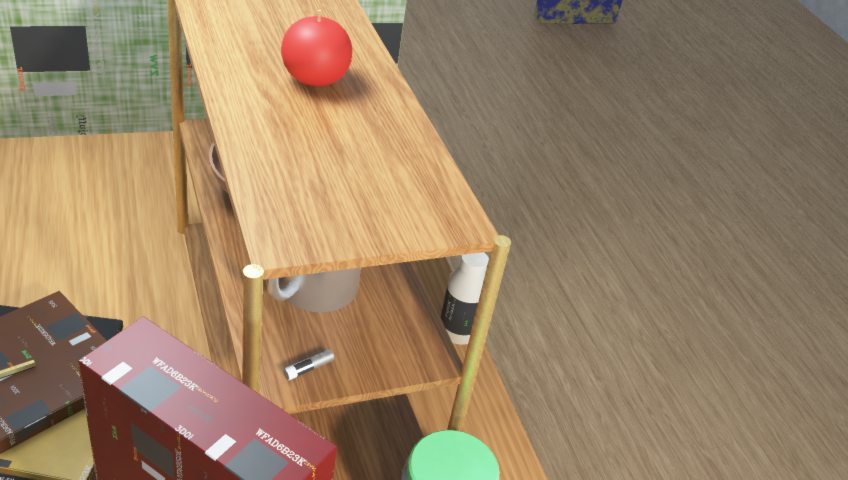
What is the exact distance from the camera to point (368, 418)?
3.013 feet

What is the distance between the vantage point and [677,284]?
7.253 ft

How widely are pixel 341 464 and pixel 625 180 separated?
182.6cm

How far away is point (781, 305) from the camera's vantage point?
2204mm

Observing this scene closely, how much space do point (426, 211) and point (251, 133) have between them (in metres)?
0.166

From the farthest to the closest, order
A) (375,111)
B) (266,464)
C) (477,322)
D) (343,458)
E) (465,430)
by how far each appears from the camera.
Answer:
(465,430) > (343,458) > (375,111) > (477,322) > (266,464)

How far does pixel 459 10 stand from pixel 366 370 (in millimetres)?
2644

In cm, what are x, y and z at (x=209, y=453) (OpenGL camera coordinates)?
(-13.0, -12.9, -54.3)

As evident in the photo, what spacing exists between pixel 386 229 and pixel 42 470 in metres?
0.407

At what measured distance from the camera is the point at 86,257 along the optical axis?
105.5 cm

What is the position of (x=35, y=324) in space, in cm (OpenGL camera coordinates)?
(-39.6, -8.6, -91.6)

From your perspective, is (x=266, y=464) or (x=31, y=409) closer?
(x=266, y=464)

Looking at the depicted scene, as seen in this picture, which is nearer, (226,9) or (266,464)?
(266,464)

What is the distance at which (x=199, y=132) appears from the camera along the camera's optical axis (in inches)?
39.33

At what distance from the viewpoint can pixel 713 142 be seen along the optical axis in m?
2.762

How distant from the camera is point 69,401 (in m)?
0.849

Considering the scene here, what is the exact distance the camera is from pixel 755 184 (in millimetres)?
2611
